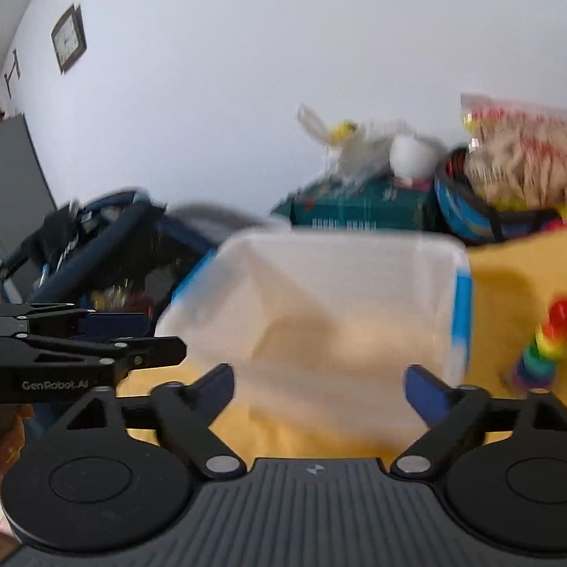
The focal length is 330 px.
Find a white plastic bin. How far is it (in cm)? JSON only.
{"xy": [318, 319], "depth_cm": 36.2}
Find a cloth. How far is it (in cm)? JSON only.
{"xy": [519, 276], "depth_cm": 33.7}
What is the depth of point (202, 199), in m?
0.84
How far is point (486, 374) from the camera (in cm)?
30.3
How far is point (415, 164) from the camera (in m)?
0.45
